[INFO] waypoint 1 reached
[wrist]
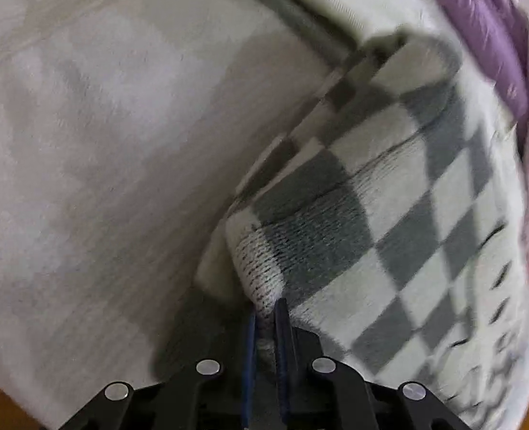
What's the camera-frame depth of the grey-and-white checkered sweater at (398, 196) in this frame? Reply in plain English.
It's roughly 6.4 in from the lens.
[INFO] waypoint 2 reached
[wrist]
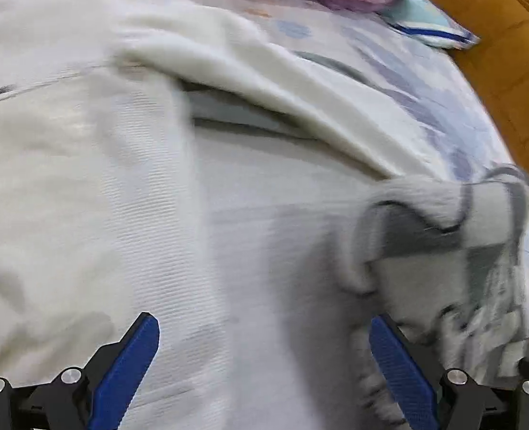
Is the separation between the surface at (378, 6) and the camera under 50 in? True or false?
True.
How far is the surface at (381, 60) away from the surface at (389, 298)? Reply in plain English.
That's roughly 20.5 in.
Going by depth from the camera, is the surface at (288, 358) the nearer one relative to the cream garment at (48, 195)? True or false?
False.
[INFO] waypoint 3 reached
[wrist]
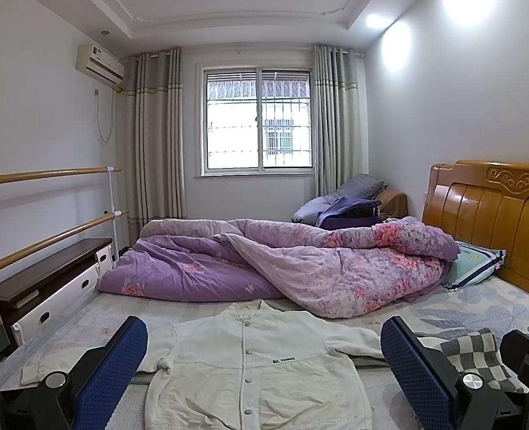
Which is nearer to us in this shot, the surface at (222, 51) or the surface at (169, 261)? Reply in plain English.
I'd say the surface at (169, 261).
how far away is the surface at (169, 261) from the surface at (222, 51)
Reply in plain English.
It's about 123.4 in.
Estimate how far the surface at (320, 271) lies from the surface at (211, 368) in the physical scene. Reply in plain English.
~24.1 in
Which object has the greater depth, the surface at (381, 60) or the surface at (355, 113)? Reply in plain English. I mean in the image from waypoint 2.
The surface at (381, 60) is the farther one.
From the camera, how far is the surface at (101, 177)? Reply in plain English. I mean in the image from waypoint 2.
Approximately 6.8 in.
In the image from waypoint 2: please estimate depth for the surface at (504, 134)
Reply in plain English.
Estimated at 28.0 in.
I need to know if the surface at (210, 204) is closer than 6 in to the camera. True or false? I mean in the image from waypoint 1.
False.
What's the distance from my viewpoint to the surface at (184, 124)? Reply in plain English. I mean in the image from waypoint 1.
Around 7.0 in.
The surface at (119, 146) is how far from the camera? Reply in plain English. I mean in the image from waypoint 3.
I'd say 130.6 in.
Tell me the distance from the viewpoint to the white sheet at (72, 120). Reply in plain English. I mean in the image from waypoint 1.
Estimated at 5.8 in.
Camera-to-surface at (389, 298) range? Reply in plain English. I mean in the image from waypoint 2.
It's 6.3 in away.
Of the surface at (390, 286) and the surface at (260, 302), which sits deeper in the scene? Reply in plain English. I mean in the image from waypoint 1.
The surface at (390, 286), I'd say.
